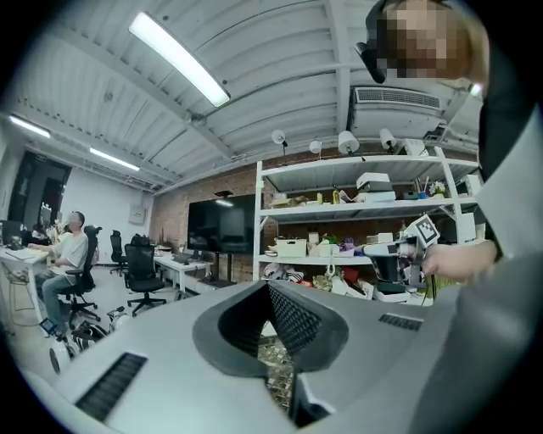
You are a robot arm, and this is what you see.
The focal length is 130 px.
[request] Please tell me the depth of the point at (154, 255) as seen from the camera. Tell me briefly.
[reply] Maybe 186 centimeters.
[request] Give the depth of the point at (201, 107) relative to the camera. Tell me briefly.
[reply] About 132 centimeters.
[request] The point at (303, 157) and the point at (311, 149): which of them is farther from the lens? Answer in a sentence.
[reply] My answer is the point at (303, 157).
[request] Quick one: depth of the point at (180, 219)? Tell me briefly.
[reply] Somewhere near 274 centimeters.
[request] Length of the straight line joining the point at (201, 107) and the point at (303, 157)? Tell me briefly.
[reply] About 168 centimeters.
[request] What's the z-distance of the point at (293, 173) from the camera? Tell me briefly.
[reply] 126 centimeters or so.
[request] How far off is the point at (288, 164) from whoever took this picture? Answer in a sentence.
[reply] It's 194 centimeters away.
[request] Estimate the real-world distance between the point at (154, 255) and the point at (288, 164). Tell me briefly.
[reply] roughly 290 centimeters
